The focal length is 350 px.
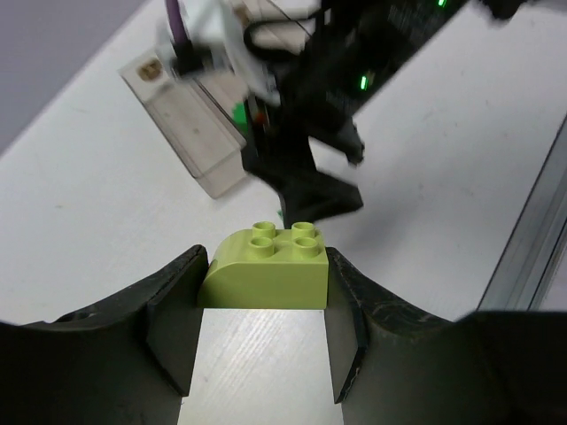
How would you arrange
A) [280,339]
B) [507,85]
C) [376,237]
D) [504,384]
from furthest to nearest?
[507,85] > [376,237] > [280,339] > [504,384]

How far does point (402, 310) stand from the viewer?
8.0 centimetres

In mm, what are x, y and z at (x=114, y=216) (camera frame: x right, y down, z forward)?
(-223, 1, 476)

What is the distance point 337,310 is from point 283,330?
0.287 m

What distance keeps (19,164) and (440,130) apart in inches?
24.68

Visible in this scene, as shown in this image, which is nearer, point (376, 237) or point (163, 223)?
point (376, 237)

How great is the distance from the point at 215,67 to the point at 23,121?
530mm

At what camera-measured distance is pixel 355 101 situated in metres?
0.227

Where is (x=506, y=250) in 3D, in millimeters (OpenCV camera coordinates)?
(247, 37, 371)

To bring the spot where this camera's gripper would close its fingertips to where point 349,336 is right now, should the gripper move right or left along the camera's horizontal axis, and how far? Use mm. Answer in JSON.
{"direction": "right", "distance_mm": 24}

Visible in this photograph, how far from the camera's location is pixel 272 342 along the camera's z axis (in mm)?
377

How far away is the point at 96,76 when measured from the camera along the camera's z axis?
1.944 ft

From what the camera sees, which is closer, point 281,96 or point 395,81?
point 281,96

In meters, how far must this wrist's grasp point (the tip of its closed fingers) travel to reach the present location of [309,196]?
0.113

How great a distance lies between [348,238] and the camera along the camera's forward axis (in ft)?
1.333

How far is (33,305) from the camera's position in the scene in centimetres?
44.7

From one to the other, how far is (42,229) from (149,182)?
6.63 inches

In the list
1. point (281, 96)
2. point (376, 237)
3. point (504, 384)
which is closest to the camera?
point (504, 384)

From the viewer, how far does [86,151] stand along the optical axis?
53.1 centimetres

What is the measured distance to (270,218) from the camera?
0.434 meters

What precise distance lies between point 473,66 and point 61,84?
64.8 centimetres

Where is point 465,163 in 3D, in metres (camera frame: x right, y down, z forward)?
(0.227, -0.063, 0.416)

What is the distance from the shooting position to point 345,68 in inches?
8.26

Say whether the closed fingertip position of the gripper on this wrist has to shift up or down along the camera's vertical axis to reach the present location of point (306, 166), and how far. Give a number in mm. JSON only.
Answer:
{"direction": "up", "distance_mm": 49}

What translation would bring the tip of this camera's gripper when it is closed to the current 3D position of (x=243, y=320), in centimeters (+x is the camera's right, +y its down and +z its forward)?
(-3.3, 10.2, 24.2)

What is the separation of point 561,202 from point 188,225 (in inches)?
17.15
